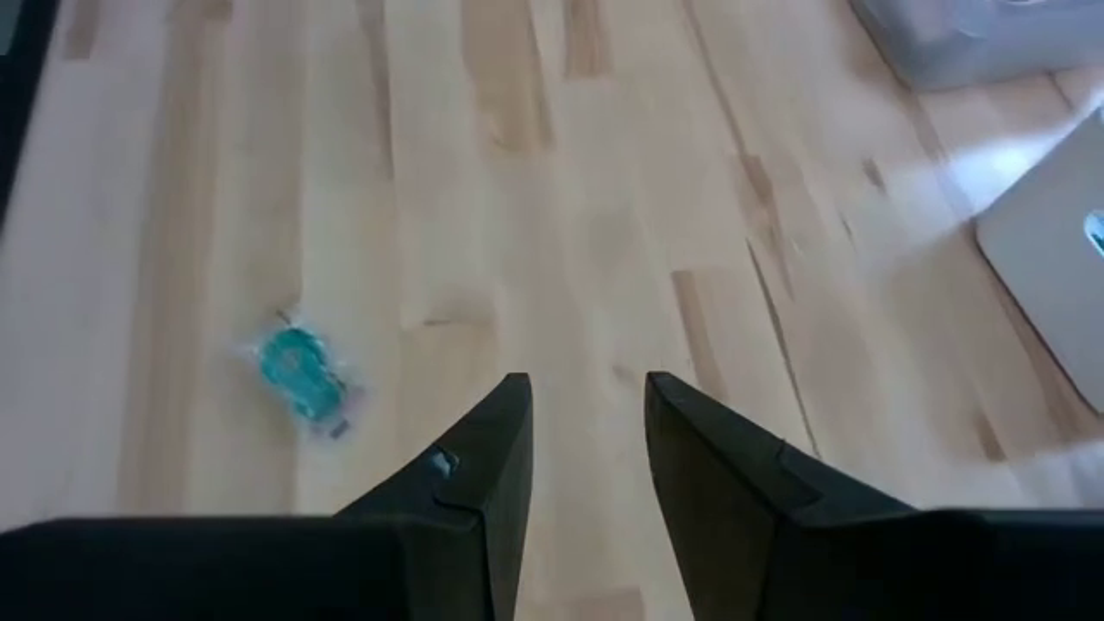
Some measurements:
(1) Any idea how wide the teal candy is? In millimetres, please. Tell me briefly.
Solution: The breadth of the teal candy is about 24 millimetres.
(2) what depth is the teal candy at
In millimetres, please. Tell me briefly.
Solution: Looking through the camera, the teal candy is about 240 millimetres away.
(3) Need to know how long the teal candy is before moving on. In millimetres, please. Tell me briefly.
Solution: Tip to tip, the teal candy measures about 43 millimetres.
